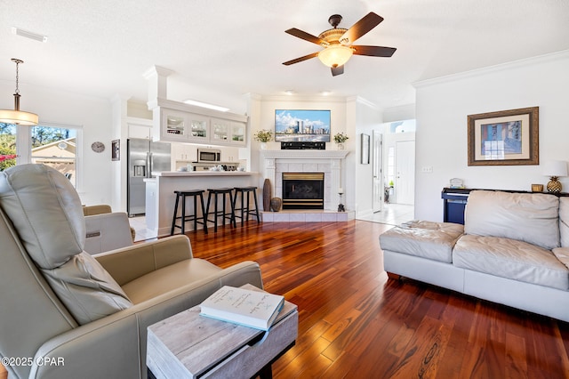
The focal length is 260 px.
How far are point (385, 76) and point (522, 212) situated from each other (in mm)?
3109

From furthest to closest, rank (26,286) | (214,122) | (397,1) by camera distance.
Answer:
1. (214,122)
2. (397,1)
3. (26,286)

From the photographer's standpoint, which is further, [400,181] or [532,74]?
[400,181]

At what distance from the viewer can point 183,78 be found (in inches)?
183

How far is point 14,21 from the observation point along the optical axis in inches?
113

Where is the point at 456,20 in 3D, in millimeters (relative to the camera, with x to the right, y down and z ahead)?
(1891, -1862, 2855)

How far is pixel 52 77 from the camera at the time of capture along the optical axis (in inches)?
183

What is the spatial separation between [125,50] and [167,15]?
47.5 inches

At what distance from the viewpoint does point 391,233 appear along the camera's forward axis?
2.64 m

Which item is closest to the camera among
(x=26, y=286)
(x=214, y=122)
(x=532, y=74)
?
(x=26, y=286)

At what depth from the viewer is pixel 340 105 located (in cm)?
598

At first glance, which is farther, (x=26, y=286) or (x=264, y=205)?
(x=264, y=205)

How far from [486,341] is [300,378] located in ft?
4.15

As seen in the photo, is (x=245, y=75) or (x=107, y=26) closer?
(x=107, y=26)

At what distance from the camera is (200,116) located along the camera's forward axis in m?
5.14

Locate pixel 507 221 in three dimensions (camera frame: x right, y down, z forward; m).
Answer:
(2.09, 0.30, 2.44)

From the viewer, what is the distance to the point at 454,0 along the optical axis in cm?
252

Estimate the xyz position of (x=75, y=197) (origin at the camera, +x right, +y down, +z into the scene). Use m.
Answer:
(-0.75, 0.03, 0.93)

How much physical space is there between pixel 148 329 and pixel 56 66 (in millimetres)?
5185

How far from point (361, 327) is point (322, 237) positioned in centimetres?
247

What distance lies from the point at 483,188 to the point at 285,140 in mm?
3812

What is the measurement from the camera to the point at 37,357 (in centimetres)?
71

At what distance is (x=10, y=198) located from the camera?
0.80 m
